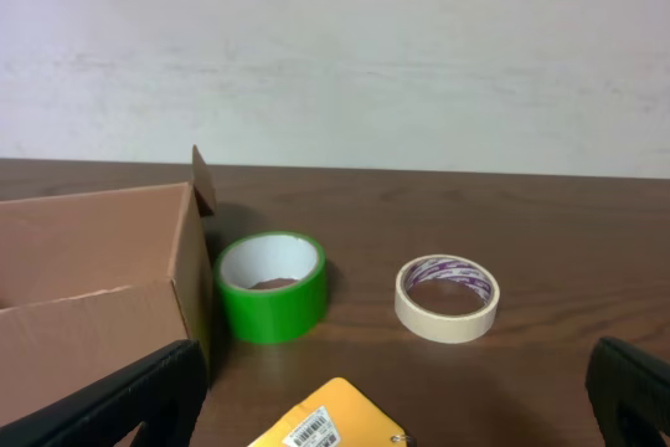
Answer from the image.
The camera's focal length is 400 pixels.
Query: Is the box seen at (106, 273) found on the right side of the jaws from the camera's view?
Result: no
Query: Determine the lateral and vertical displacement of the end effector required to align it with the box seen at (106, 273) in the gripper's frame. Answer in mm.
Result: The gripper should go 251 mm to the left and 114 mm down.
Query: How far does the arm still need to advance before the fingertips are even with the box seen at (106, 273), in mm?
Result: 223 mm from the fingertips.
